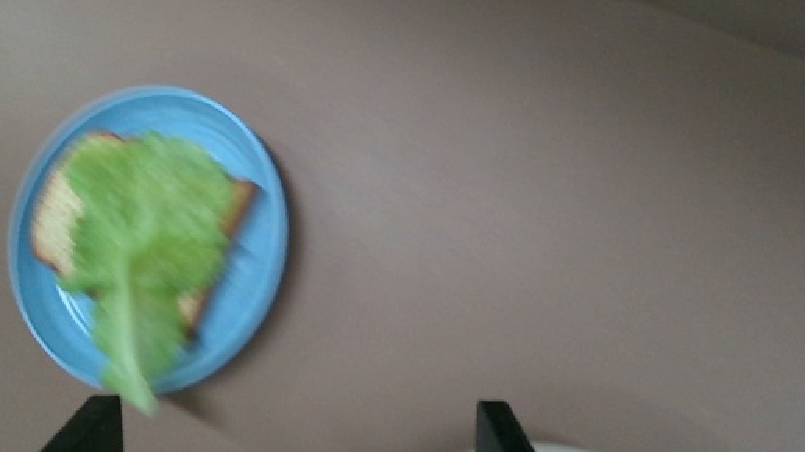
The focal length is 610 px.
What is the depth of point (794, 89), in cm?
33.4
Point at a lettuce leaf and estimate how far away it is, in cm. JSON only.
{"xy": [150, 245], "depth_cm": 35.4}
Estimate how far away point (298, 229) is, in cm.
38.4
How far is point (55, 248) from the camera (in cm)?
39.3
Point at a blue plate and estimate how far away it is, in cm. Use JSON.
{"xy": [56, 315], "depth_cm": 39.2}
